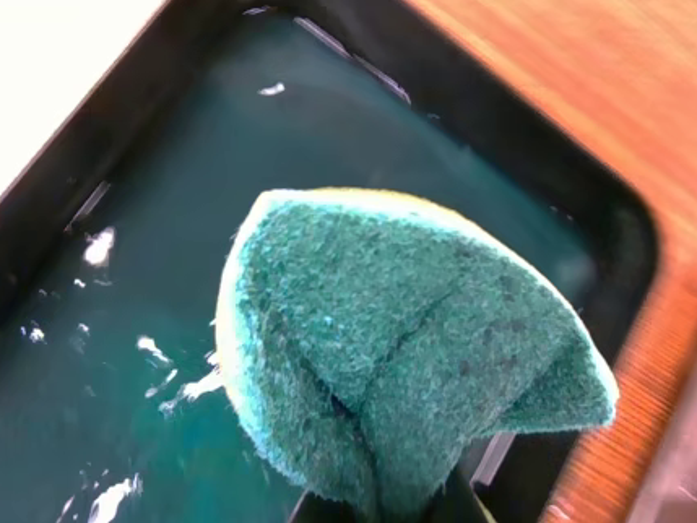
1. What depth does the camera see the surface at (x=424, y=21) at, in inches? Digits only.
6.9
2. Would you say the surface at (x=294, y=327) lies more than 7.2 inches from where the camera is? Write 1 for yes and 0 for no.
0
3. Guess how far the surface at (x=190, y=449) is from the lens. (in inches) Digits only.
7.2
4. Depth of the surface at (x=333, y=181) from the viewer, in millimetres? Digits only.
203
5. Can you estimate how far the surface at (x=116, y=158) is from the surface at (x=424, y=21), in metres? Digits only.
0.111
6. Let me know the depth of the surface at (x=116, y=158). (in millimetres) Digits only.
180
